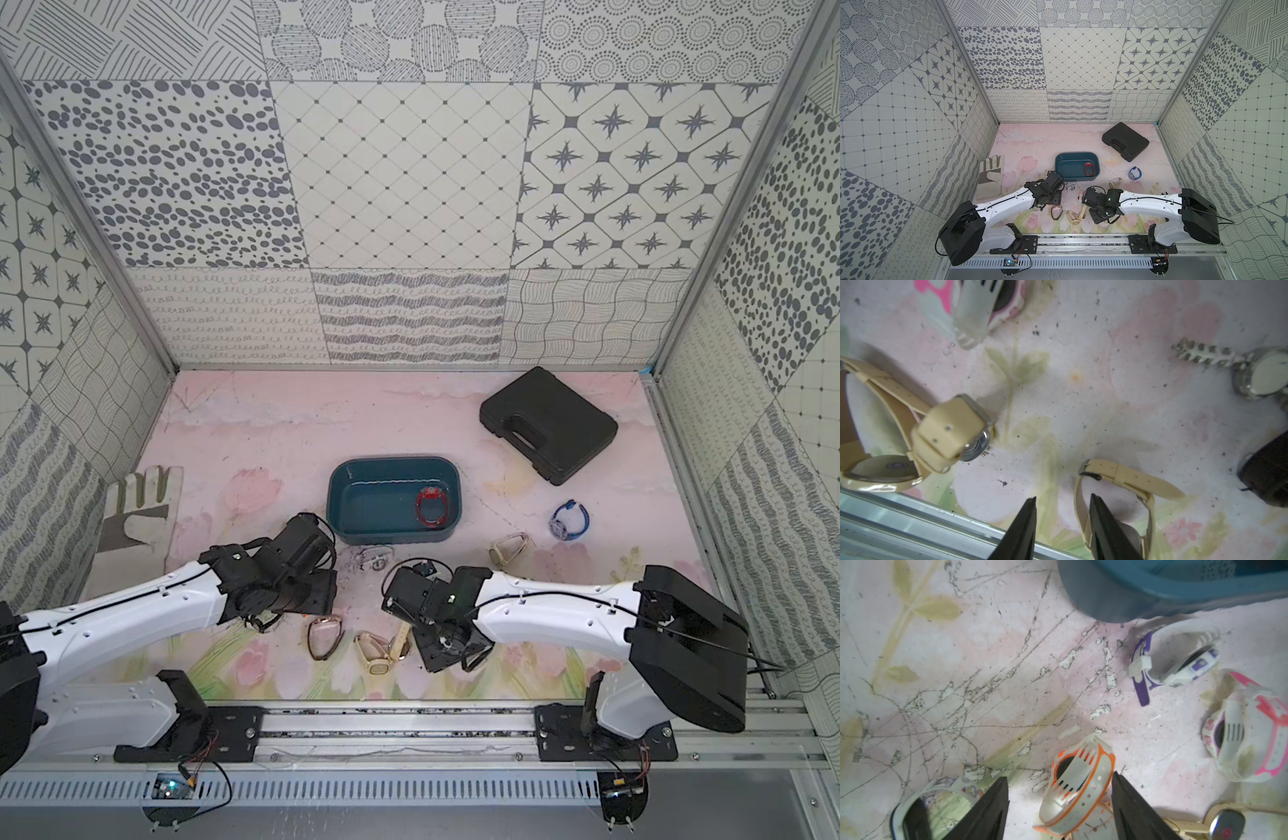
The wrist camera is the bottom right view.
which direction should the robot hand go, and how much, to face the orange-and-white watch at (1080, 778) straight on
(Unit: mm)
right by 12 millimetres / up by 1 millimetre
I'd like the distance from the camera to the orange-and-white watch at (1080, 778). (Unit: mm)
roughly 98 millimetres
